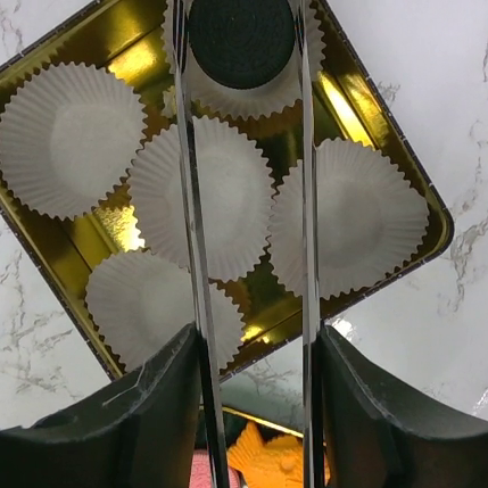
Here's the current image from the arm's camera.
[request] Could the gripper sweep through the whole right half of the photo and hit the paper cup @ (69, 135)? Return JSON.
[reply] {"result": "no"}
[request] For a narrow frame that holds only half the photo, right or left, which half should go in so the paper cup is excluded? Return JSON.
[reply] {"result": "right"}
